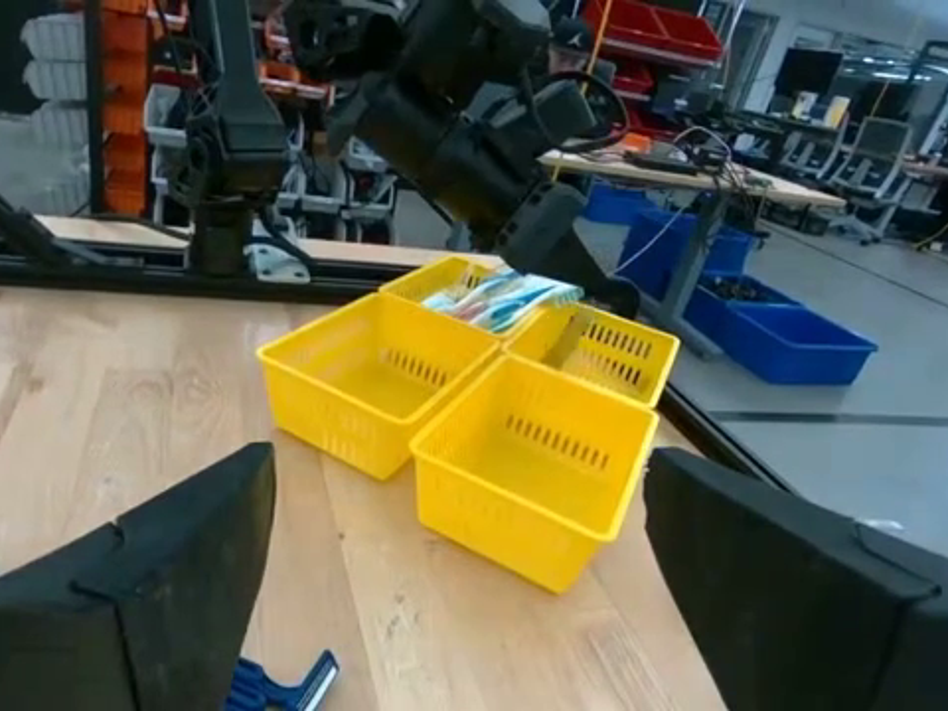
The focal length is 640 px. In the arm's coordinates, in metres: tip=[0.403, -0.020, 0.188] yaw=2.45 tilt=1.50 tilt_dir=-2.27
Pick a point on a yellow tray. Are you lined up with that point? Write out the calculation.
Yellow tray: at (532, 451)
Spot straight below the gripper: below the image
Offset right in the image ~ 0.114 m
Offset up in the image ~ 0.297 m
Image right, in the arm's axes = (cos(yaw), sin(yaw)) = (cos(2.45), sin(2.45)) = (-0.770, 0.638)
Image up, in the arm's axes = (-sin(yaw), cos(yaw)) = (-0.638, -0.770)
Move = offset right * image right + offset up * image up = 0.114 * (-0.770, 0.638) + 0.297 * (-0.638, -0.770) = (-0.277, -0.156) m
Target = tip + move = (0.403, -0.020) + (-0.277, -0.156) = (0.126, -0.176) m
Length of the move = sqrt((-0.277)**2 + (-0.156)**2) = 0.318 m
Lined up (within 0.02 m)? 0.318 >= 0.02, so no
